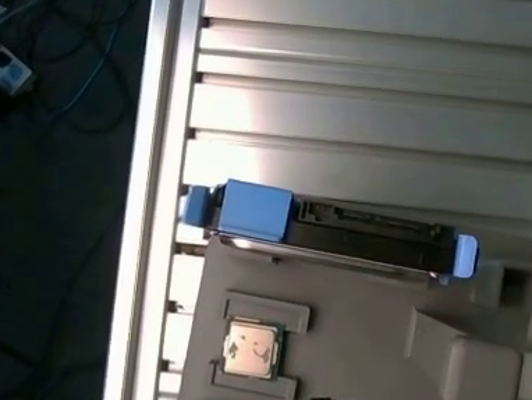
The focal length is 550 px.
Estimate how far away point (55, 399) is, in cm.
118.8
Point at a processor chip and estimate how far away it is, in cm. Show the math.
Position in the image: (252, 342)
Opposite edges: (247, 375), (255, 321)
Span in the image = sqrt((255 - 247)^2 + (375 - 321)^2) = 55 px
Physical span ≈ 3.4 cm
Depth = focal length * physical span / span in the image = 550 * 3.4 / 55 = 34.0 cm
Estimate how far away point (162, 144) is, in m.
0.386
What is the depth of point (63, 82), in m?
1.233
